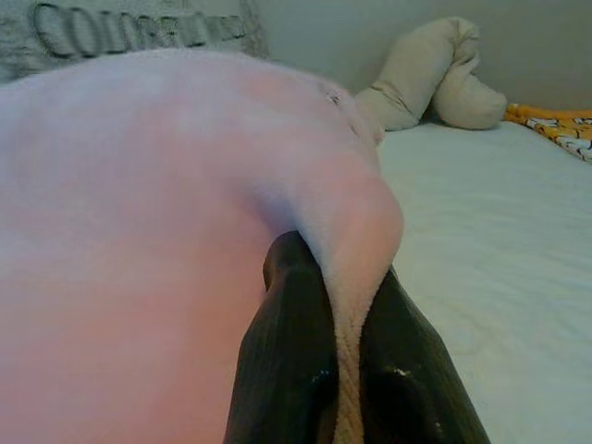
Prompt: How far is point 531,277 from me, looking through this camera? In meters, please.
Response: Approx. 0.47 m

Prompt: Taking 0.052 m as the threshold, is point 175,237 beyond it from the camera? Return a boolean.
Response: True

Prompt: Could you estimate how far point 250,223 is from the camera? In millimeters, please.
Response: Approx. 108 mm

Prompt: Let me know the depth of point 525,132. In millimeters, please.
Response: Approx. 1036 mm

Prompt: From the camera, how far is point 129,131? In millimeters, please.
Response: Approx. 131 mm

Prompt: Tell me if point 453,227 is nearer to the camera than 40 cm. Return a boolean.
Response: False

